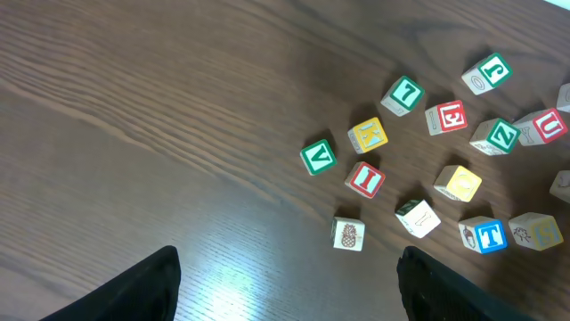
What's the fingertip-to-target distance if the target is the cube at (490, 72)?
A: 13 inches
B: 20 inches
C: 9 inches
A
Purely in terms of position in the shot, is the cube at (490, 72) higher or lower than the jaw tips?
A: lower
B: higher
B
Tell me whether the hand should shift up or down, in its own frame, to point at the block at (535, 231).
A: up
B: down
B
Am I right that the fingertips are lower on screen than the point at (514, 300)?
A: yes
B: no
B
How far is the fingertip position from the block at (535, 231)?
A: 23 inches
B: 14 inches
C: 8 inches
B
